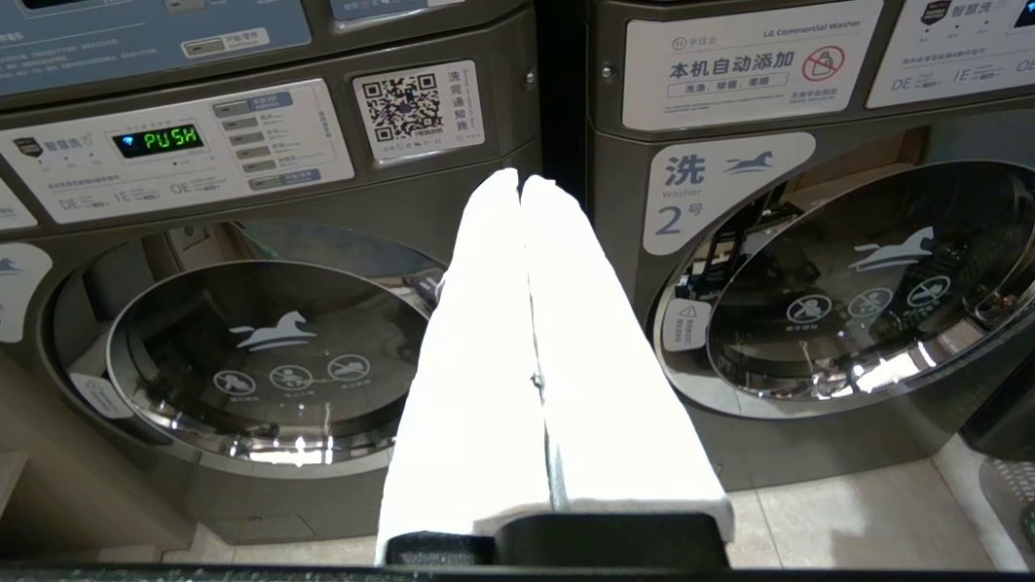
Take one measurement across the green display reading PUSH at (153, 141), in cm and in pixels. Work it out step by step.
Physical size ≈ 6.8 cm
Edge pixels: (117, 147), (197, 135)
Size in pixels = √((197 - 117)² + (147 - 135)²) = 81 px
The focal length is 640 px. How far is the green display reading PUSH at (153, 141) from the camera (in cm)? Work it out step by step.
Distance from the camera = focal length · physical size / size in pixels = 640 · 6.8 / 81 = 53.7 cm
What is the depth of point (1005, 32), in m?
0.509
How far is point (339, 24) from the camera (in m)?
0.474
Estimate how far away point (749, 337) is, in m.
0.816
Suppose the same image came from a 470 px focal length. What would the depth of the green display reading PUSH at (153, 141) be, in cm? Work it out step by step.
Distance from the camera = focal length · physical size / size in pixels = 470 · 6.8 / 81 = 39.5 cm
